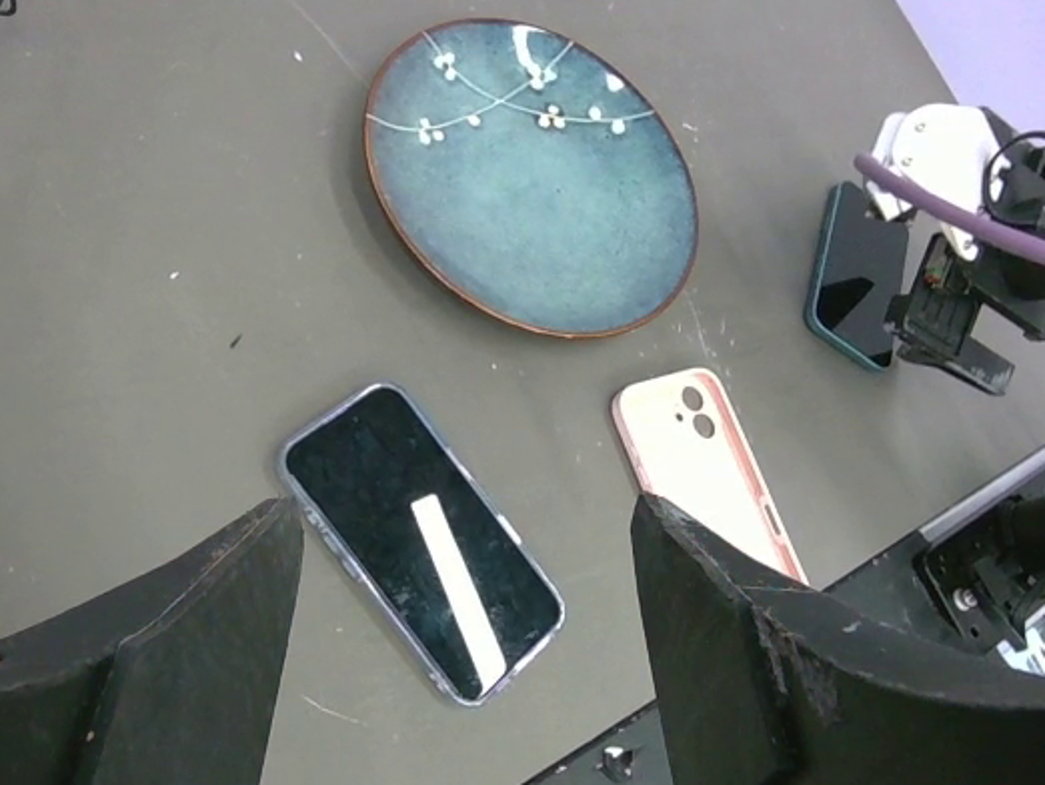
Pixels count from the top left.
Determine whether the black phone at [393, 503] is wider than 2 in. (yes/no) yes
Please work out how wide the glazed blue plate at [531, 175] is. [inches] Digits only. 8
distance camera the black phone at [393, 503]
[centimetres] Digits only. 37
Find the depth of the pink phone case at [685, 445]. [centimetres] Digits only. 45
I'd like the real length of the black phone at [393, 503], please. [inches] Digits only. 6
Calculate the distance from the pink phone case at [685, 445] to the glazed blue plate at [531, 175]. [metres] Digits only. 0.18
